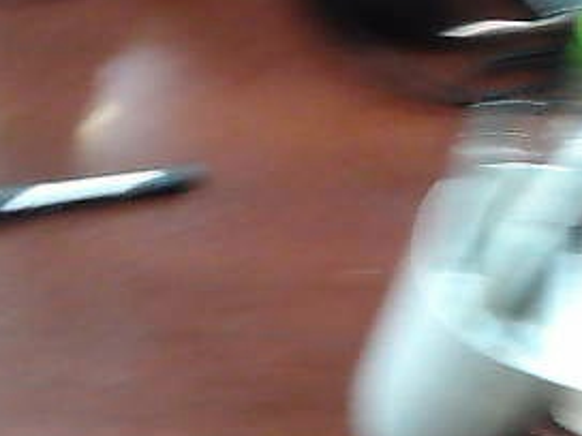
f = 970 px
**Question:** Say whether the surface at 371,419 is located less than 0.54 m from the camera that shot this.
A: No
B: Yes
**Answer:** B

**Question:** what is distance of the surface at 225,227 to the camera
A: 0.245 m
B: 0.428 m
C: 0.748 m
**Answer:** B

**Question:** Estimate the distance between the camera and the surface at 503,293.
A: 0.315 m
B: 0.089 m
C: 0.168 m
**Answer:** A

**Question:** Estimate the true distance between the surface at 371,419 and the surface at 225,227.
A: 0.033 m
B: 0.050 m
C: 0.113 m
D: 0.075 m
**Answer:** C

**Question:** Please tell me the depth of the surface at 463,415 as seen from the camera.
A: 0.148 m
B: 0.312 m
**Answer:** B

